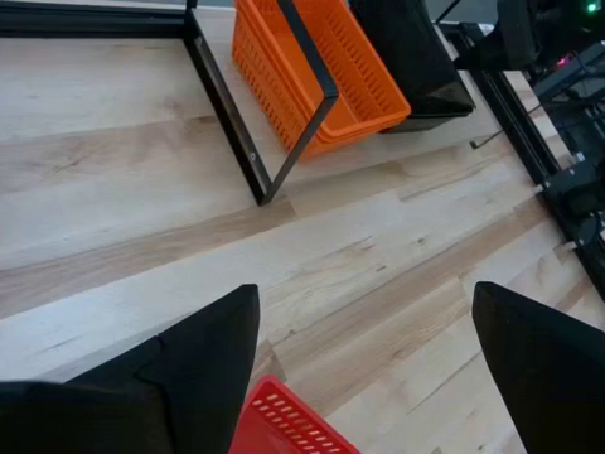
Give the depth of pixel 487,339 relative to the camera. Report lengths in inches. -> 3.7
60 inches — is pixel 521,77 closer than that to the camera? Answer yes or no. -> yes
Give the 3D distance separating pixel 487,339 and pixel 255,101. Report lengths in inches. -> 13.5
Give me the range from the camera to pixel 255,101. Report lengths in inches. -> 15.4
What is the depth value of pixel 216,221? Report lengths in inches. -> 14.9
